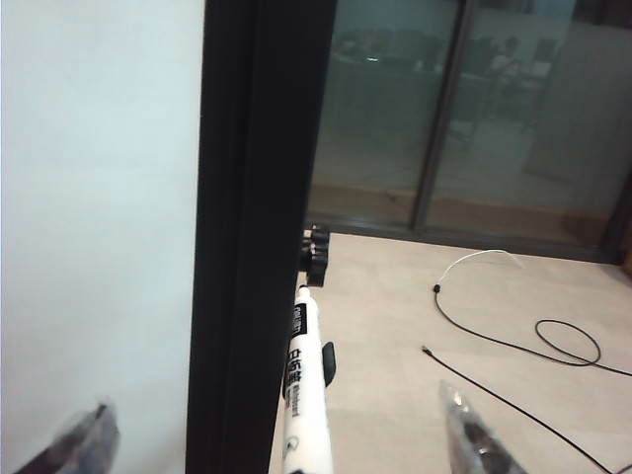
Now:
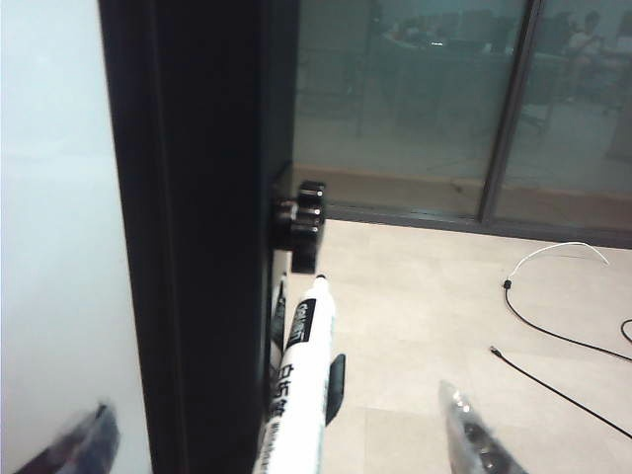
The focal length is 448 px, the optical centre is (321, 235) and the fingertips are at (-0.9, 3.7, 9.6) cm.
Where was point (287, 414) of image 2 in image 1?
[302, 380]
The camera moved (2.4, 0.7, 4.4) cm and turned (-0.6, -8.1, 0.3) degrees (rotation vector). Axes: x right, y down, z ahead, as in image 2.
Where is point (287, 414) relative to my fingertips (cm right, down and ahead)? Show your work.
Same point in image 1: (302, 380)
Lens distortion: small
With the camera's turn undone = (302, 380) rotated by (0.6, 8.1, -0.3) degrees = (366, 375)
Shift in x = 366 − 287 = 79 px
Pixels from centre = 366 − 321 = 45 px
Depth = (focal length × move right − pixels from centre × move ahead) ÷ shift = (448 × 2.4 − 45 × 4.4) ÷ 79 = (1075.2 − 198) ÷ 79 = 877.2 ÷ 79 = 11.1 cm
Right of the camera = (x − centre x) × depth ÷ focal length = (287 − 321) × 11.1 ÷ 448 = -0.8 cm
Down from the camera = (y − centre y) × depth ÷ focal length = (414 − 235) × 11.1 ÷ 448 = 4.4 cm
Offset = (right, down, depth) − fingertips = (-0.8, 4.4, 11.1) − (-0.9, 3.7, 9.6) = (0.1, 0.7, 1.5) cm
Between the fingers? maybe
